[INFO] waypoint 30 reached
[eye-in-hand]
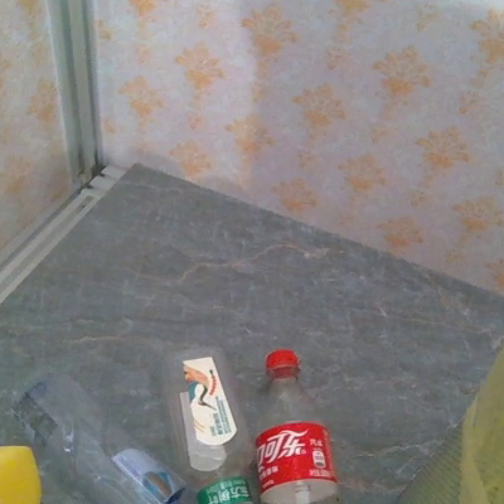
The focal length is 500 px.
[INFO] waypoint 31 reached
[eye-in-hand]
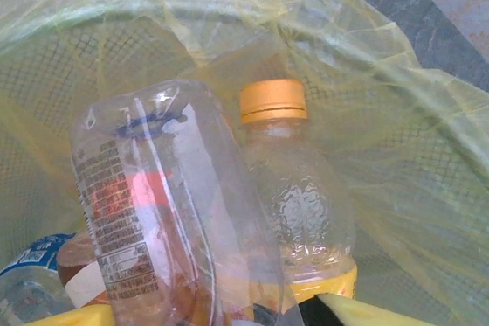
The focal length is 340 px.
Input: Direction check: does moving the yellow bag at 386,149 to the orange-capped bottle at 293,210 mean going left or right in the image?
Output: left
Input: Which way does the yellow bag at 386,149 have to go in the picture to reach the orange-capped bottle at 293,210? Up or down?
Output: down
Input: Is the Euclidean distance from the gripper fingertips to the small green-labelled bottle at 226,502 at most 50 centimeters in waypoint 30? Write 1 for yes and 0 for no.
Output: 1
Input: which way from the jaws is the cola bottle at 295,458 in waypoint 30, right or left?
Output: right
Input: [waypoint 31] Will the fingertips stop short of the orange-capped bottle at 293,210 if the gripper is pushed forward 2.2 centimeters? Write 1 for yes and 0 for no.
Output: 1
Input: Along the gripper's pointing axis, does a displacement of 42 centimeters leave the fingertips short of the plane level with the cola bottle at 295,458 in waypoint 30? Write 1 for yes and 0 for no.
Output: 0
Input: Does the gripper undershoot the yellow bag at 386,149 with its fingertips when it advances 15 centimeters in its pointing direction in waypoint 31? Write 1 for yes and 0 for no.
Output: 0
